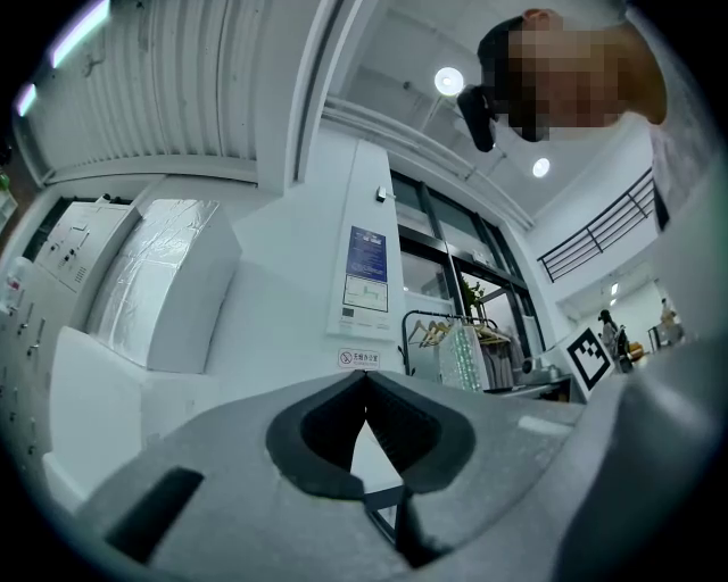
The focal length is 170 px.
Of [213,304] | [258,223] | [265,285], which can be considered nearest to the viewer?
[213,304]

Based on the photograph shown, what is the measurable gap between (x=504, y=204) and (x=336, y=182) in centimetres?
477.5

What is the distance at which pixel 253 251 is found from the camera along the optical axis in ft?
3.16

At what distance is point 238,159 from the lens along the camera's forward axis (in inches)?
43.54

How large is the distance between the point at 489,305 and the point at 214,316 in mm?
3866

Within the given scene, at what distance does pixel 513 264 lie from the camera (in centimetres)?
351.8

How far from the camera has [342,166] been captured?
1804mm

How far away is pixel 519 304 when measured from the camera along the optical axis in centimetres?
255.5

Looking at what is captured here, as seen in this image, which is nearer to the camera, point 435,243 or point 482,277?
point 435,243

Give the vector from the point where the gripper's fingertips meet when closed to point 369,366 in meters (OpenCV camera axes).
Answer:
(0.018, 0.399, 0.824)

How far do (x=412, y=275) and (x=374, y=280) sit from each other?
919 mm

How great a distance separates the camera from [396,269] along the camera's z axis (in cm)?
129.1

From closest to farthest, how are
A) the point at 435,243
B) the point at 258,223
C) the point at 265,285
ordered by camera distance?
1. the point at 265,285
2. the point at 258,223
3. the point at 435,243

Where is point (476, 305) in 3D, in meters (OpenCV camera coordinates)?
(1.726, 0.270, 2.389)

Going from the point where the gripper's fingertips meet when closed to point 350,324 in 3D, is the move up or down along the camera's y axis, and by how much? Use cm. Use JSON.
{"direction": "down", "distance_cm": 15.5}

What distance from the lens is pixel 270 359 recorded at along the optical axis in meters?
0.76

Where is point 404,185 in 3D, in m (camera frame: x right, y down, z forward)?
(0.795, -2.051, 3.105)

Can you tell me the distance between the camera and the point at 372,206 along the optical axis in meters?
1.57

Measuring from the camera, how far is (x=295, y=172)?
1.33m

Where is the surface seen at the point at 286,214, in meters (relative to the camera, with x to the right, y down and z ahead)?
(-0.598, -0.562, 1.184)

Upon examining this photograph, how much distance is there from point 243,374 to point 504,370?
1.77m

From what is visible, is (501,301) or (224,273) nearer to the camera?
(224,273)

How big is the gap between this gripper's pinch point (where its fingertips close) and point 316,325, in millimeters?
879

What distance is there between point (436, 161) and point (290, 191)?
3.34 m

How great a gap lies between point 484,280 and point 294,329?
3011 millimetres

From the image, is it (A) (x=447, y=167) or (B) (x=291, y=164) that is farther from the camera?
(A) (x=447, y=167)

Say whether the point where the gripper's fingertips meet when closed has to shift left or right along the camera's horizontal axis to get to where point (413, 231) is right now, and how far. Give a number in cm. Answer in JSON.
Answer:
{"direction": "right", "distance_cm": 60.3}
